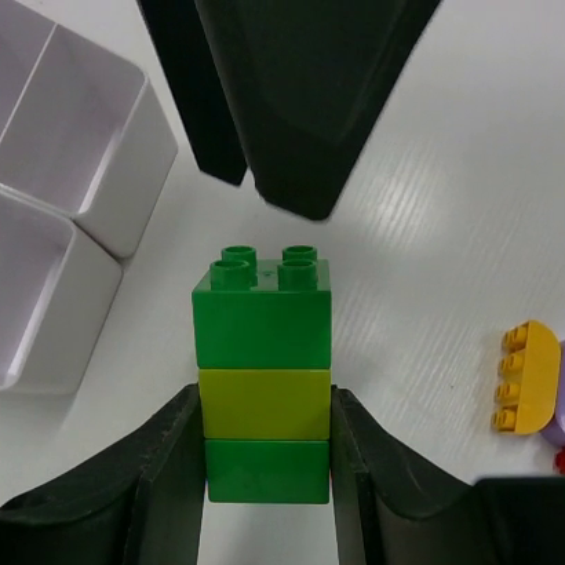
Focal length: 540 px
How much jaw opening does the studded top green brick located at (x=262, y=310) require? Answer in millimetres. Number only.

31

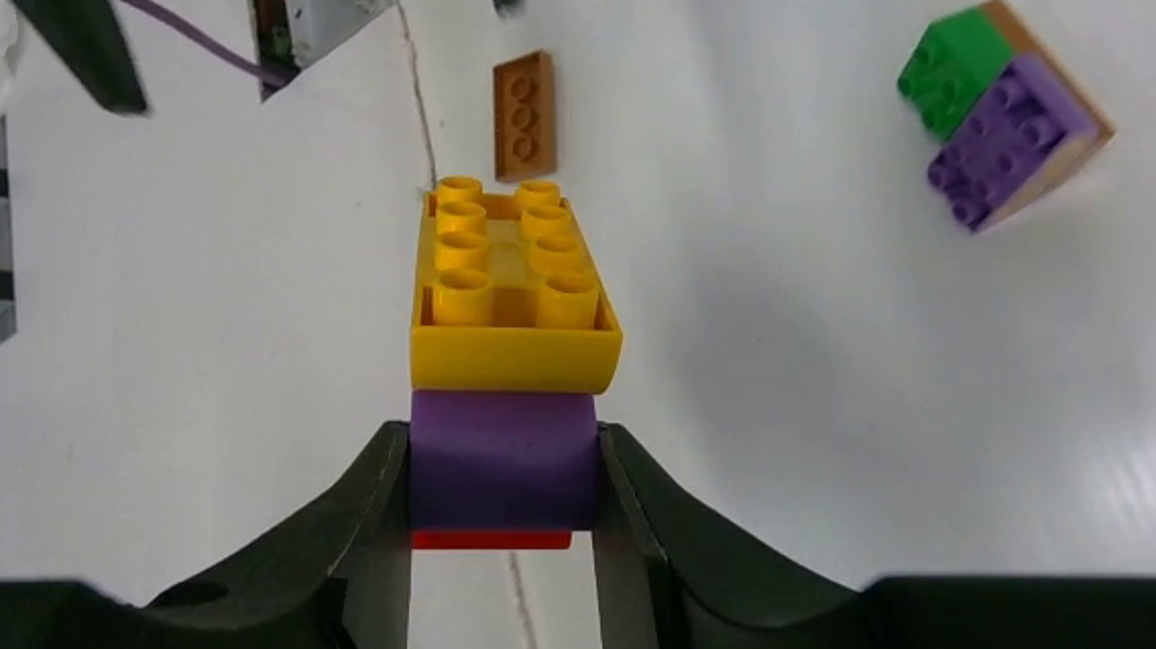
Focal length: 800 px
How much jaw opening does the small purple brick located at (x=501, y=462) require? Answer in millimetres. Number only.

30

